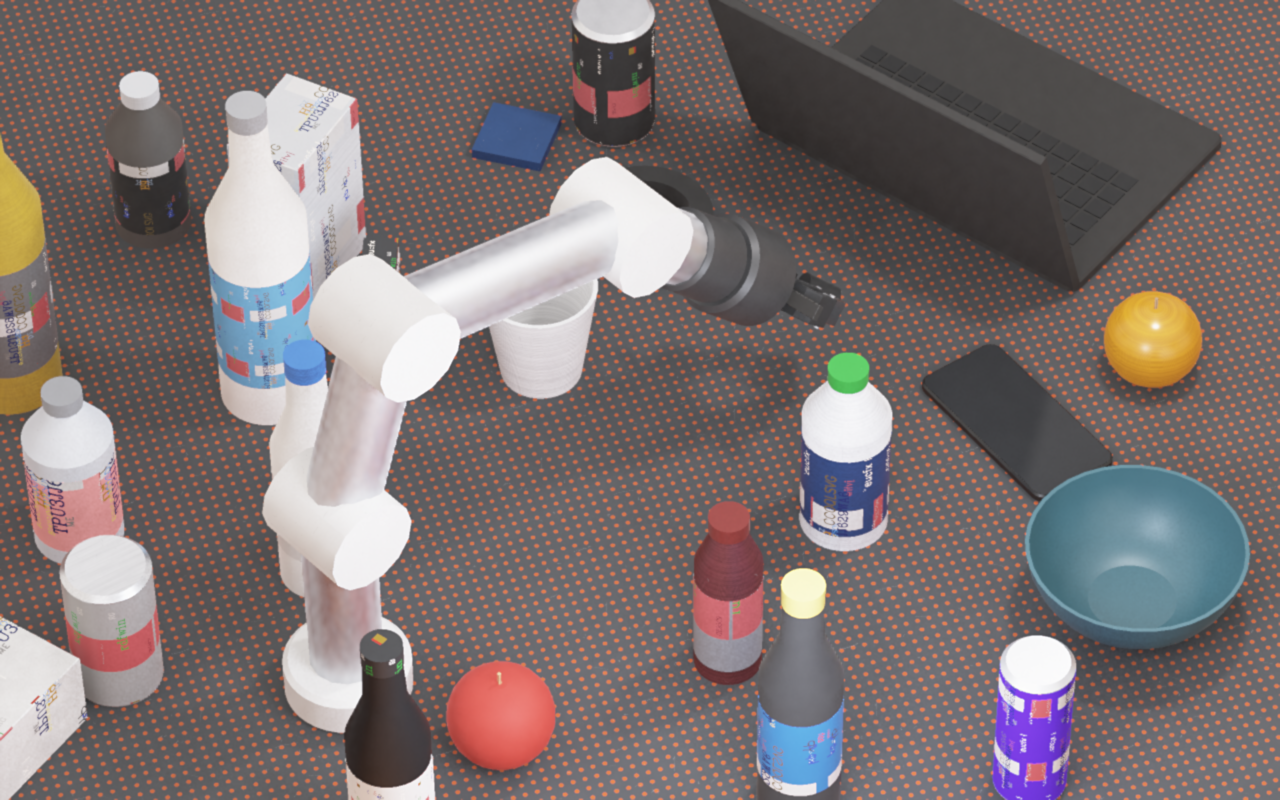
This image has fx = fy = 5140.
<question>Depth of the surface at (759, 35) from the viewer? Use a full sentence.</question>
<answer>The camera sees the surface at (759, 35) at a depth of 400 cm.</answer>
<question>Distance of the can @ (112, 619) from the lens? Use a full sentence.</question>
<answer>The photo places the can @ (112, 619) at a depth of 368 cm.</answer>
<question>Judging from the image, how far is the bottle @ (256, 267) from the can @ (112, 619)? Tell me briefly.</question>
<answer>Straight-line distance, the bottle @ (256, 267) to the can @ (112, 619): 31 cm.</answer>
